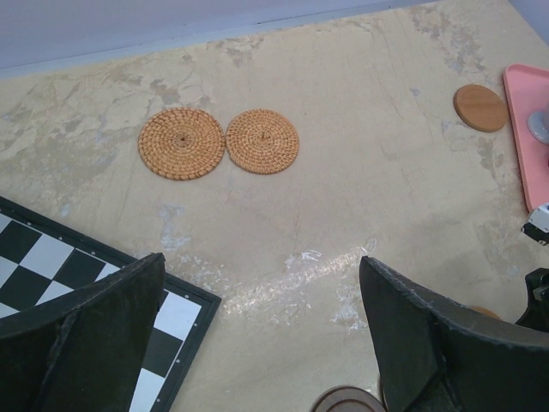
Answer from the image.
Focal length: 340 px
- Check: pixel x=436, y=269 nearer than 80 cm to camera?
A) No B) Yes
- B)
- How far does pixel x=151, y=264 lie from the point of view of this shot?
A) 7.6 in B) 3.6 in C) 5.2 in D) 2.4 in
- C)
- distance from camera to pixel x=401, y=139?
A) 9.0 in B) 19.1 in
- B)
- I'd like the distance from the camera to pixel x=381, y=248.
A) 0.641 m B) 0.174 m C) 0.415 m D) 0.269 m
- C)
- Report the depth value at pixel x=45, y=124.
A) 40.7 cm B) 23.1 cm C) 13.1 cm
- A)
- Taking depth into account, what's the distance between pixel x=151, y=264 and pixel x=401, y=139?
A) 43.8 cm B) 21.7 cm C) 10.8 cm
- A)
